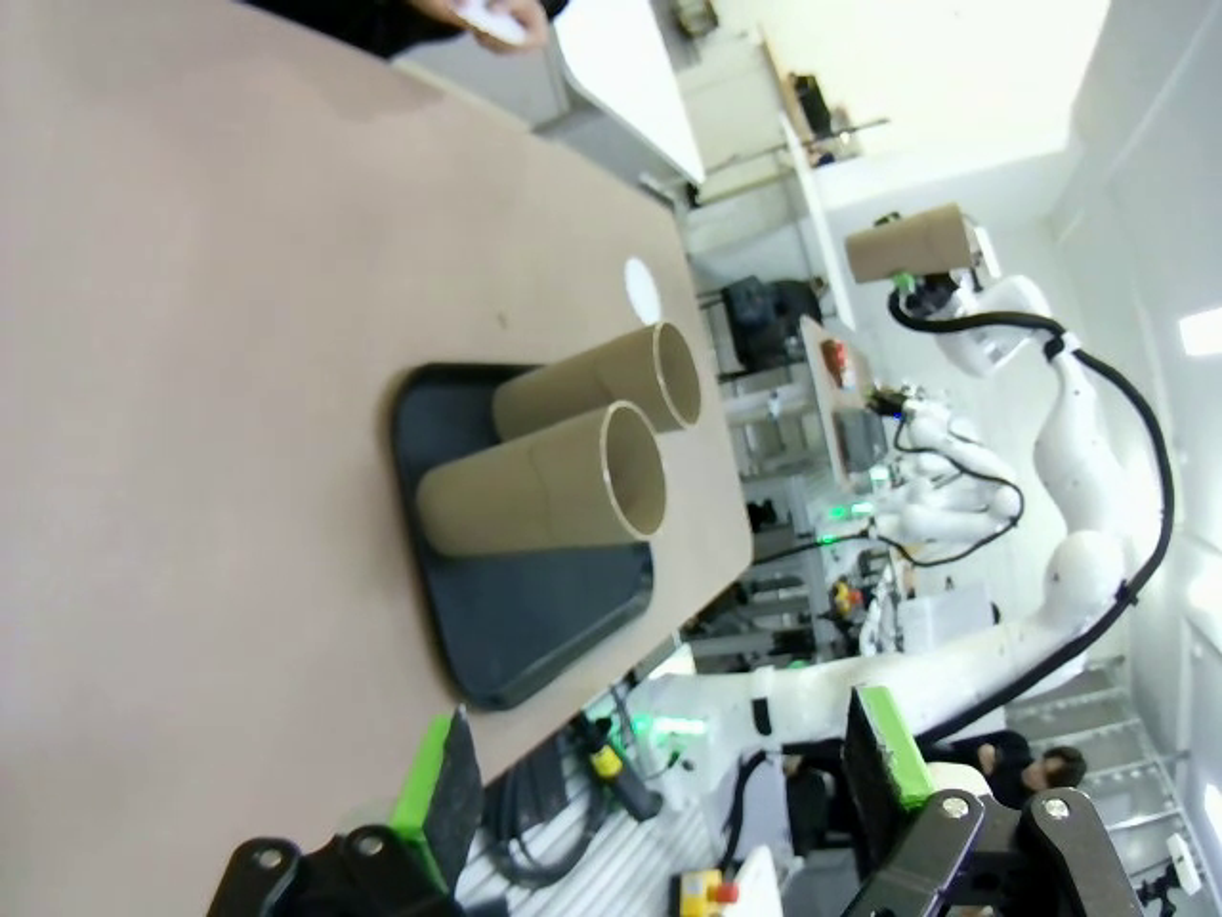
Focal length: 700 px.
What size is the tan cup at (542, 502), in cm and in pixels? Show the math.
Real size ≈ 16.5 cm
Opposite edges: (433, 542), (660, 459)
Apparent size = sqrt((660 - 433)^2 + (542 - 459)^2) = 242 px
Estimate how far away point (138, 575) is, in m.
0.284
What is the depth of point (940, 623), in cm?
229.1
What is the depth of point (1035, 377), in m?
4.185
